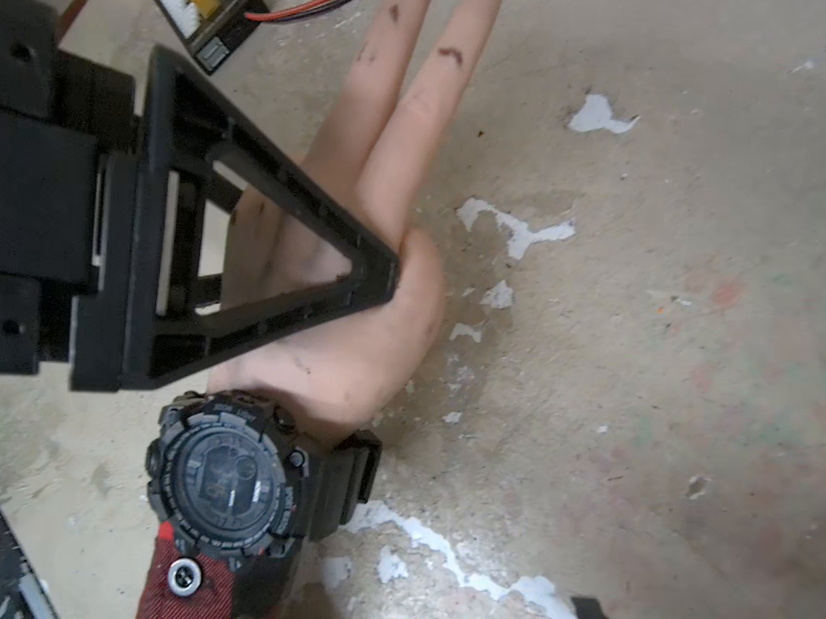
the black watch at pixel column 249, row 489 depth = 5.9in.
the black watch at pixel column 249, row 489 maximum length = 2.8in.
